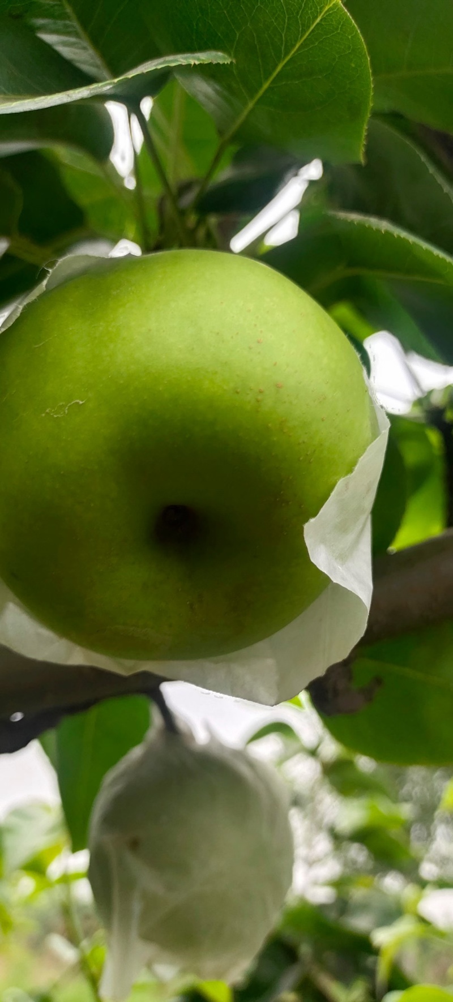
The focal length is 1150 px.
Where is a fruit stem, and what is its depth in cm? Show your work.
Location: (162, 176)
Edges: (135, 105), (187, 243)
Size in pixels = sqrt((187 - 135)**2 + (243 - 105)**2) = 147 px
True size ~ 3.6 cm
Distance from the camera = focal length * true size / size in pixels = 1150 * 3.6 / 147 = 28.2 cm
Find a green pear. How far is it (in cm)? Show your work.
Location: (187, 859)
Edges: (125, 997), (212, 740)
Size in pixels = sqrt((212 - 125)**2 + (997 - 740)**2) = 271 px
True size ~ 8.7 cm
Distance from the camera = focal length * true size / size in pixels = 1150 * 8.7 / 271 = 36.9 cm
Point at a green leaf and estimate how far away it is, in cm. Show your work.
Location: (94, 753)
Edges: (72, 848), (122, 697)
Size in pixels = sqrt((122 - 72)**2 + (848 - 697)**2) = 159 px
True size ~ 5.7 cm
Distance from the camera = focal length * true size / size in pixels = 1150 * 5.7 / 159 = 41.2 cm
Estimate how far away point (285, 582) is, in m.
0.25
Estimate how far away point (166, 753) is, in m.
0.38
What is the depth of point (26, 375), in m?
0.24
